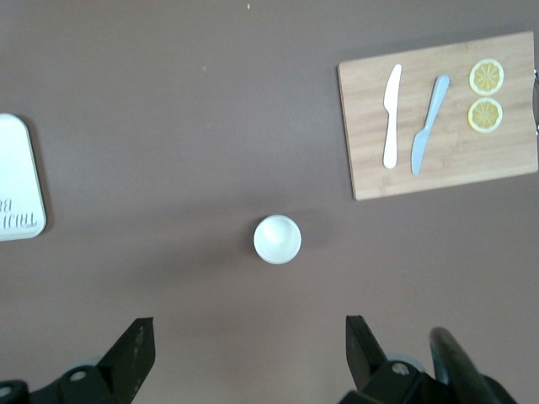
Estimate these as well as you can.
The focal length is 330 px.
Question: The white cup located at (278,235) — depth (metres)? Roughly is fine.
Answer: 0.58 m.

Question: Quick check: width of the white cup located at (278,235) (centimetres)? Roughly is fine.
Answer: 8 cm.

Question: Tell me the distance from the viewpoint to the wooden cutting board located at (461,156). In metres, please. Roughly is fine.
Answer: 0.58 m.

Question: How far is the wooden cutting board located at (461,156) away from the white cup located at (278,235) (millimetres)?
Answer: 356 mm.

